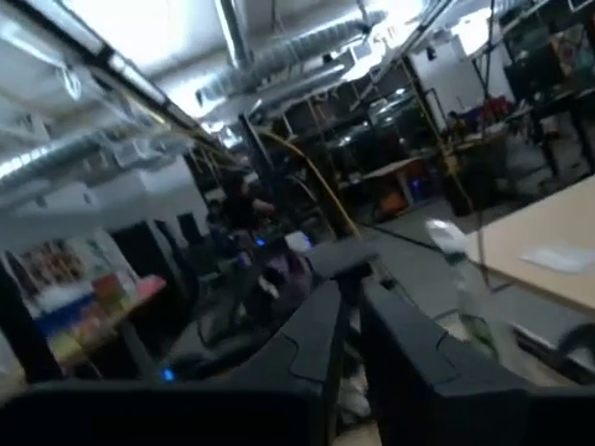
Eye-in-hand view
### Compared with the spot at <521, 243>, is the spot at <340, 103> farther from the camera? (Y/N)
Y

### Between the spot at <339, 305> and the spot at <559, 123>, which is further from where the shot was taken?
spot at <559, 123>

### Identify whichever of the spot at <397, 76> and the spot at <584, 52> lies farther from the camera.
spot at <397, 76>

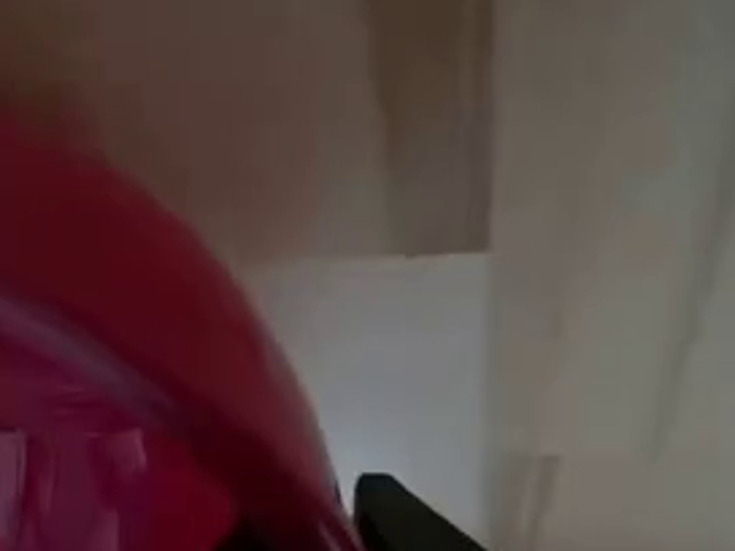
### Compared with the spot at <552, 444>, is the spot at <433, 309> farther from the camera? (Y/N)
N

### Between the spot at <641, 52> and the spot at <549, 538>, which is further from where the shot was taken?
spot at <549, 538>

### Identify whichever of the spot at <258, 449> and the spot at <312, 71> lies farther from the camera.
spot at <312, 71>

